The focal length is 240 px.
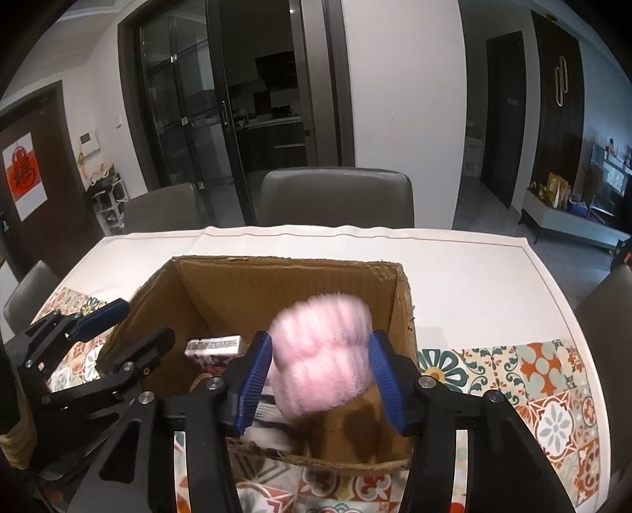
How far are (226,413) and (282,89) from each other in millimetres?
3676

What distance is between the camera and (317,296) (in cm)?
21.2

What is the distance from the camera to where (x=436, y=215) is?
4.132ft

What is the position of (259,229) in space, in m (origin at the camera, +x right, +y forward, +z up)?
(-0.138, 0.541, 0.096)

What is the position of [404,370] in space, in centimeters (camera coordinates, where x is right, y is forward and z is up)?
(3.4, 8.8, -3.9)

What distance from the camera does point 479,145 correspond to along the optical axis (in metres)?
2.37

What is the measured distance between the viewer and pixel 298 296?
0.709 ft

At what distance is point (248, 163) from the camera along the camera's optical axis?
3.10 m

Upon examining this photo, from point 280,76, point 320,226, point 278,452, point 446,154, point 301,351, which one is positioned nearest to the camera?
point 278,452

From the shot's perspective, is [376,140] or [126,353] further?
[376,140]

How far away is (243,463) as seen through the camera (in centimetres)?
18.6

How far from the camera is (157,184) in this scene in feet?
4.89

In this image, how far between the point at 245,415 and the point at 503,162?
123.41 inches

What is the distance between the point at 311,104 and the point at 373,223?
110.9cm

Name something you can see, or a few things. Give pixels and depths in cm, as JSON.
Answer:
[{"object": "table", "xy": [474, 268], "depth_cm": 37.6}]

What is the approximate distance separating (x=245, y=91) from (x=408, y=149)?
293.4cm

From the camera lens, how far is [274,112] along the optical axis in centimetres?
289.1

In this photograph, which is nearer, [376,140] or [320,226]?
[320,226]
